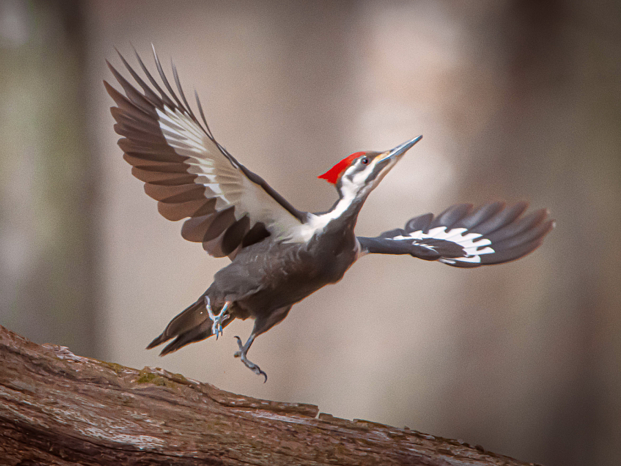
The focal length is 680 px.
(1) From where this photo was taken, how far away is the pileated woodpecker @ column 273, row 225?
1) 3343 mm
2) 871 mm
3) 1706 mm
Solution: 2
